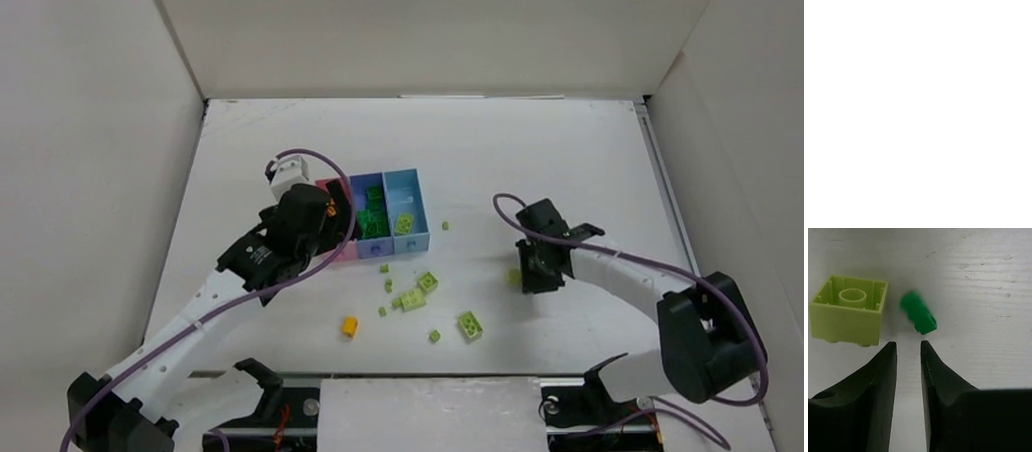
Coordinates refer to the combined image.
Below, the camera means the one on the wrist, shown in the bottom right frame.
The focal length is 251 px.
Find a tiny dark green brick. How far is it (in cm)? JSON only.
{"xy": [917, 313], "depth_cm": 14.2}
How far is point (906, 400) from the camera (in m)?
0.19
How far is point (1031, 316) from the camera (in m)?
0.15
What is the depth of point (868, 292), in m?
0.13
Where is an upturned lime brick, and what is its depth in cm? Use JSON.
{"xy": [848, 309], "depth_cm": 10.9}
